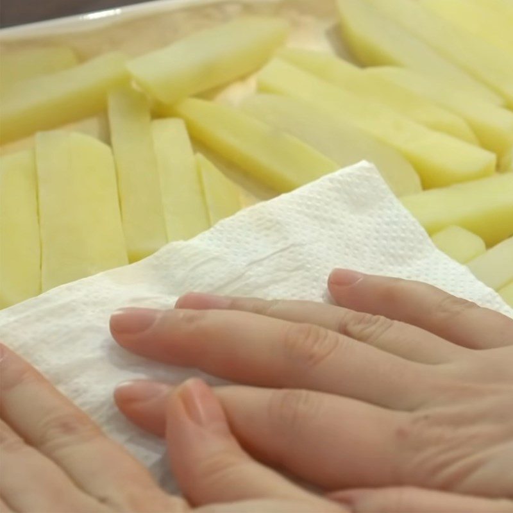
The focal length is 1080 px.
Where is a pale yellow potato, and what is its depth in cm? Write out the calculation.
Position in the image: (385, 127)
Edge pixels: (263, 68), (488, 174)
Apparent size = √((488 − 263)² + (174 − 68)²) = 249 px
Actual size ≈ 7.0 cm
Depth = focal length × actual size / apparent size = 1080 × 7.0 / 249 = 30.4 cm
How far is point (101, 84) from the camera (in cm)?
30.6
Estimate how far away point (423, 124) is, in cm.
31.0
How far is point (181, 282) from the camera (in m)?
0.23
